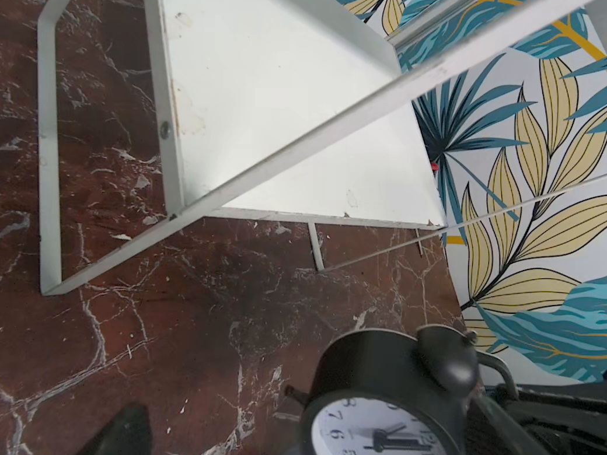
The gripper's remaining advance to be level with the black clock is 6.7 cm.
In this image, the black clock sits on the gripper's right.
